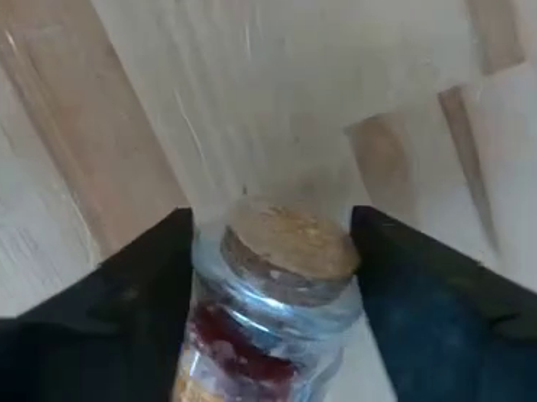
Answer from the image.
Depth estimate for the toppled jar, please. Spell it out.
nine centimetres
